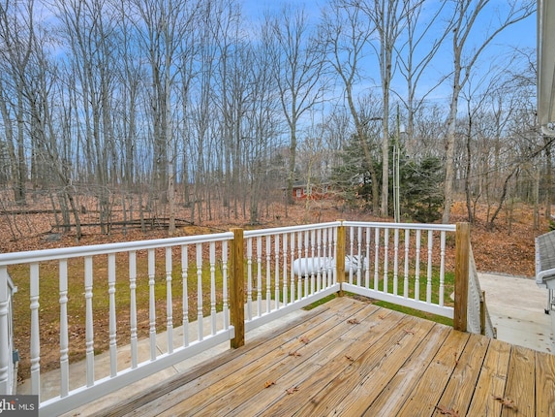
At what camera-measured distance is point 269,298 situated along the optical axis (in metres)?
2.84

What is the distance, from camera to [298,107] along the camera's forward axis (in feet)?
45.7

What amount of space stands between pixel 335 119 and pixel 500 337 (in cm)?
1168

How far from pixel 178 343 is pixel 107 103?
9.60m

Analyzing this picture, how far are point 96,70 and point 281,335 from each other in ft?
36.9

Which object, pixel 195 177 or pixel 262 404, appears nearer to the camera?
pixel 262 404

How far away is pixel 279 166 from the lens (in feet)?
45.4

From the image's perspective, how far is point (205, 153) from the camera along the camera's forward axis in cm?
1301

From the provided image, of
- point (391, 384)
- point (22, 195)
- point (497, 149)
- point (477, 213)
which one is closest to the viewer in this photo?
point (391, 384)

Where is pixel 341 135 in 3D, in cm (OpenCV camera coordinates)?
(327, -375, 1480)

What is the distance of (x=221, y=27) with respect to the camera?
38.4 ft

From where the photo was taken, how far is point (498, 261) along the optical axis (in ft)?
30.0

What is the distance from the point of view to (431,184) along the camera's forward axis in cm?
1152

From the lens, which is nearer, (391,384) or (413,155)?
(391,384)

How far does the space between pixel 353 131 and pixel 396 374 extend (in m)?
13.4

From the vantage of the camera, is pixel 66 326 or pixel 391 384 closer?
pixel 66 326

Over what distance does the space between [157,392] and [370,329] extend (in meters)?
1.88

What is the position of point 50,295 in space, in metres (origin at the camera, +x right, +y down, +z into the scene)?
(-4.26, 1.63, 5.51)

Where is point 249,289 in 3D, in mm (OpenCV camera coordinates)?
(-253, 728, 2623)

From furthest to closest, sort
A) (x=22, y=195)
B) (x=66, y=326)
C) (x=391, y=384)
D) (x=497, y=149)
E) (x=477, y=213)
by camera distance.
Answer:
(x=477, y=213)
(x=497, y=149)
(x=22, y=195)
(x=391, y=384)
(x=66, y=326)

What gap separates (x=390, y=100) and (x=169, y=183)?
397 inches

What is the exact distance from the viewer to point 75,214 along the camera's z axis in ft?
28.8

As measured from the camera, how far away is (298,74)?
44.6 feet
